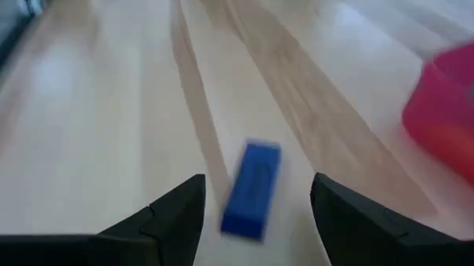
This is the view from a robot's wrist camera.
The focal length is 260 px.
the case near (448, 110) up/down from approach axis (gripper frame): up 27 millimetres
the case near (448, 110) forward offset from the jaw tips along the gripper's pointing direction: 25 millimetres
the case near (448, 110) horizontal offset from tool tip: right 94 millimetres
